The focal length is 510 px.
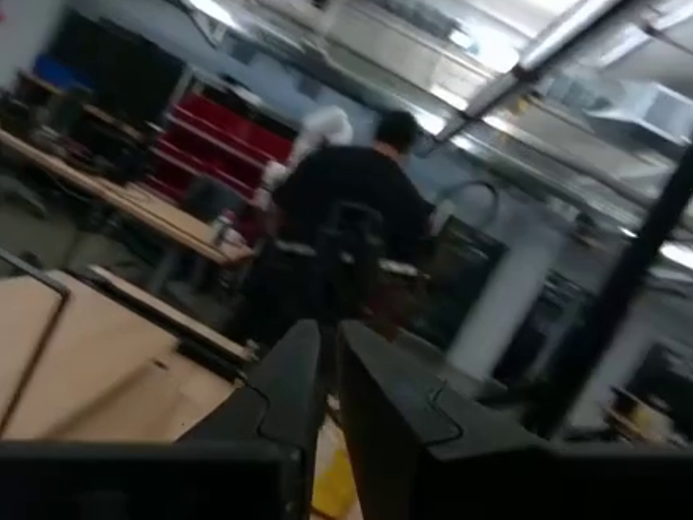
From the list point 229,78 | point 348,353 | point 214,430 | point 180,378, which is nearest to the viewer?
point 214,430

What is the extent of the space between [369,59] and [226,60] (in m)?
1.305

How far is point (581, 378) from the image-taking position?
76.9 centimetres

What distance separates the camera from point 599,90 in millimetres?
3905

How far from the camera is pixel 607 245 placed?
5019mm

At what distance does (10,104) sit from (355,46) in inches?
117.57

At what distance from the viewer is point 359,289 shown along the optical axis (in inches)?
24.33

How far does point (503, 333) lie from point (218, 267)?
12.170ft

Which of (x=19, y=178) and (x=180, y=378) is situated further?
(x=19, y=178)

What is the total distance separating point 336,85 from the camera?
15.266 feet

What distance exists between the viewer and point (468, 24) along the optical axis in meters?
3.799

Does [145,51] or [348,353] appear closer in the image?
[348,353]

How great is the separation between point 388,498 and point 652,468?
47mm

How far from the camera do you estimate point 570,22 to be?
2.441 metres

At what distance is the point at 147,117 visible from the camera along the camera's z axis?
13.610 feet

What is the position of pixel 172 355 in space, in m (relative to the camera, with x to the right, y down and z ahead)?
(-0.260, 0.142, 0.736)

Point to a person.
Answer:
(347,226)

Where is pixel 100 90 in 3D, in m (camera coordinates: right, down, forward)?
(-2.077, -1.430, 4.077)
